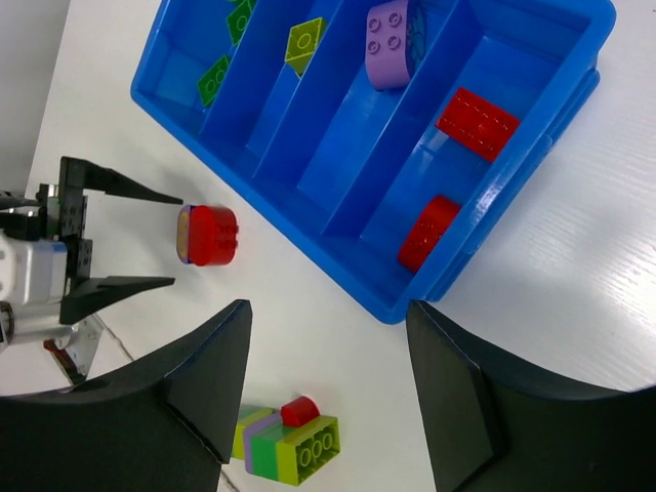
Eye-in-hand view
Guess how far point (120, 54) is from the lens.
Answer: 54.6 centimetres
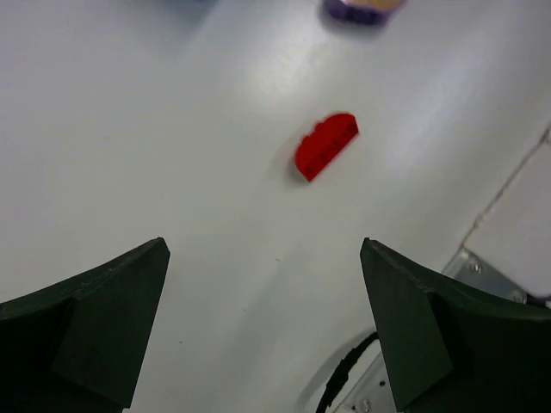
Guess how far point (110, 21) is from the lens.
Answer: 29.0 centimetres
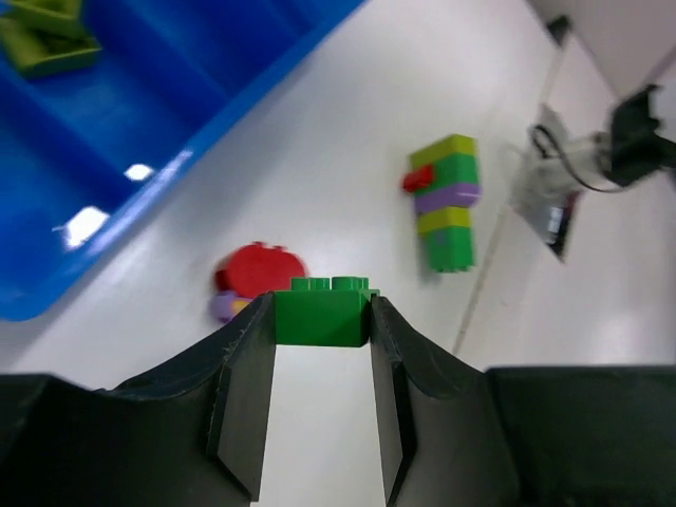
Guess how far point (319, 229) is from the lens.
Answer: 36.6 centimetres
